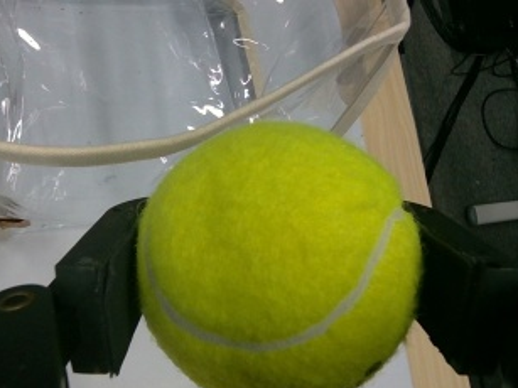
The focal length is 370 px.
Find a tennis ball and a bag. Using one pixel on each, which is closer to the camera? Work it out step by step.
Tennis ball: pixel (280, 248), depth: about 6.6 cm
Bag: pixel (51, 97), depth: about 31.4 cm
Compare the depths: 6.6 < 31.4
Closer: tennis ball
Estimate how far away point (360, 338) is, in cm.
6.5
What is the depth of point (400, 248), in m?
0.072
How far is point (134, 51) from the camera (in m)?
0.343
